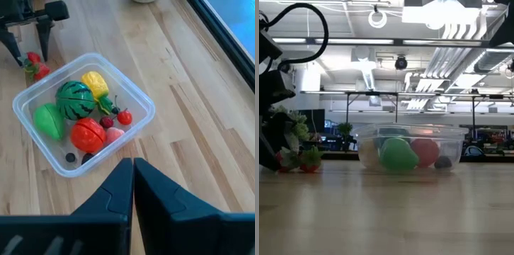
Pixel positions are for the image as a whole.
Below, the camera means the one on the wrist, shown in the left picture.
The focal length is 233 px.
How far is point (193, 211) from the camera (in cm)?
6.1
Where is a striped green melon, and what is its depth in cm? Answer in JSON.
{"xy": [73, 99], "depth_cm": 36.3}
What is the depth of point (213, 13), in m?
0.502
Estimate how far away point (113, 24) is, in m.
0.522
